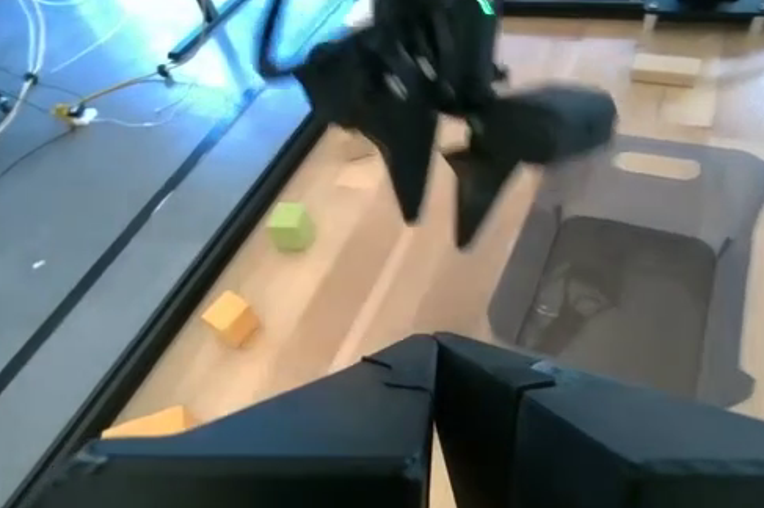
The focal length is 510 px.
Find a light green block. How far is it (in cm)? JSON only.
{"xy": [289, 224], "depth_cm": 46.1}
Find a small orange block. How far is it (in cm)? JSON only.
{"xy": [229, 315], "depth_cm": 41.1}
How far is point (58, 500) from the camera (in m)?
0.047
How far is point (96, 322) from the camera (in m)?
1.658
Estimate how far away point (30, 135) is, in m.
2.518
